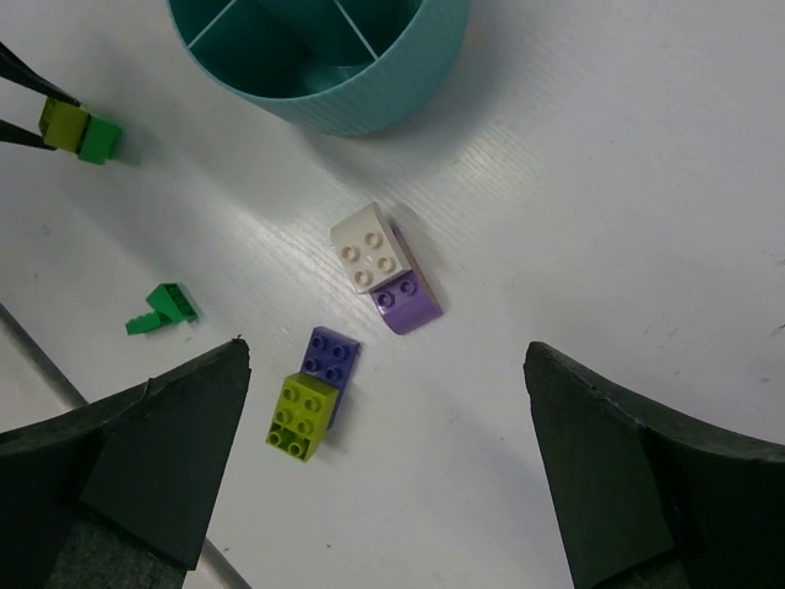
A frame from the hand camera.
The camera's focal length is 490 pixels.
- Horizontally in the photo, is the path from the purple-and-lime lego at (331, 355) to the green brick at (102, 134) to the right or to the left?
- left
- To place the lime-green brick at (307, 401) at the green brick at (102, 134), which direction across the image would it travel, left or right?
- left
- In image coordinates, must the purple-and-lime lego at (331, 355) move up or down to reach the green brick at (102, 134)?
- up
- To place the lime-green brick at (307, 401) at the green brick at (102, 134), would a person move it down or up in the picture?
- up
